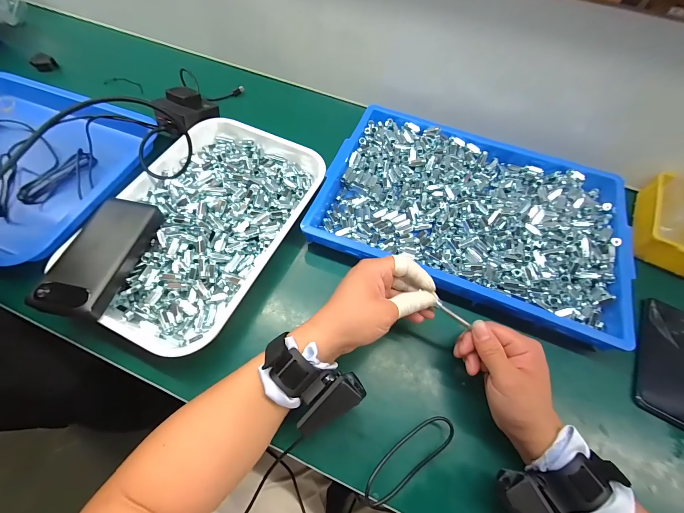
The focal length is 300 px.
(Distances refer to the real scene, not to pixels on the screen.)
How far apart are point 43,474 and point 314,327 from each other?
1258 millimetres

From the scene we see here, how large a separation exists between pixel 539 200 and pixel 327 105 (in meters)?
0.44

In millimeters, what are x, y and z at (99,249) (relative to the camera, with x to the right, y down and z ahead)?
(-284, -8, 355)

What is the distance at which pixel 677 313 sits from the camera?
0.46m

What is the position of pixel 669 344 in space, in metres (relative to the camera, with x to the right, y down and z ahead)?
(0.515, 0.139, 0.478)

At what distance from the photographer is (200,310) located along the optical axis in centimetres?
38.0

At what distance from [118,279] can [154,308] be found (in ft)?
0.17

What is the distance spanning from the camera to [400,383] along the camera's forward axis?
36.2 cm

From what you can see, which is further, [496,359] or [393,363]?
[393,363]

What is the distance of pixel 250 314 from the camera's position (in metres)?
0.41

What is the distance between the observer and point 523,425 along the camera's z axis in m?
0.29

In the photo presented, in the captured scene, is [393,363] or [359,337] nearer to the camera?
[359,337]

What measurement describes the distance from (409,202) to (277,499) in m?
0.46

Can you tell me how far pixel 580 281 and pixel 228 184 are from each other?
49.7 cm

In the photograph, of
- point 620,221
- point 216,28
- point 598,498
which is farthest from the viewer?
point 216,28

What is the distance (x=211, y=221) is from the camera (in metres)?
0.41

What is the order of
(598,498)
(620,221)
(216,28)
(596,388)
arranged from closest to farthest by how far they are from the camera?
1. (598,498)
2. (596,388)
3. (620,221)
4. (216,28)

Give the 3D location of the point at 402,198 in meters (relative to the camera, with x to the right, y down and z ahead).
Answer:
(0.095, -0.091, 0.476)

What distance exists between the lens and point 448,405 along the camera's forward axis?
0.35 m

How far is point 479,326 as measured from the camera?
31.7 cm

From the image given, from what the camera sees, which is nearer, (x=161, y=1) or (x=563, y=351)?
(x=563, y=351)

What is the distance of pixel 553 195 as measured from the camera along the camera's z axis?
1.536 ft

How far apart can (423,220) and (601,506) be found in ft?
1.16
